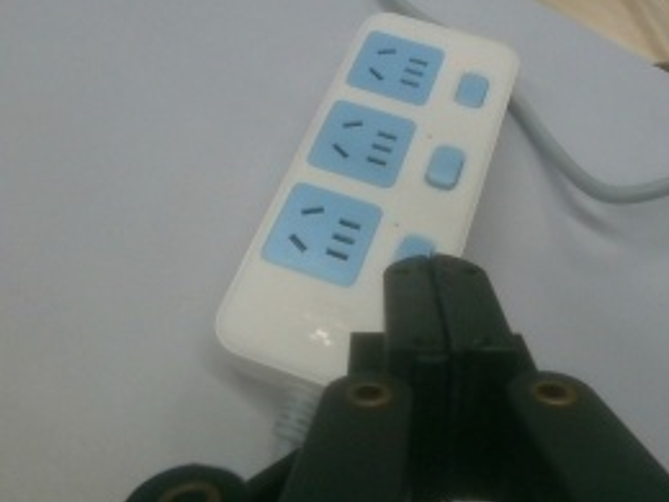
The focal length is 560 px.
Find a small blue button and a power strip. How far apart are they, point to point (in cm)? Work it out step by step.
Small blue button: pixel (446, 160), depth ≈ 21.3 cm
Power strip: pixel (382, 184), depth ≈ 20.8 cm
Difference across the image ≈ 2.6 cm
Depth difference = 21.3 − 20.8 = 0.5 cm
Straight-line distance = √(difference across the image² + depth difference²) = √(2.6² + 0.5²) = 2.6 cm
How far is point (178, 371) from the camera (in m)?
0.203
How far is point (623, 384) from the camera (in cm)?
21.1
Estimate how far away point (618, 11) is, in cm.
33.8
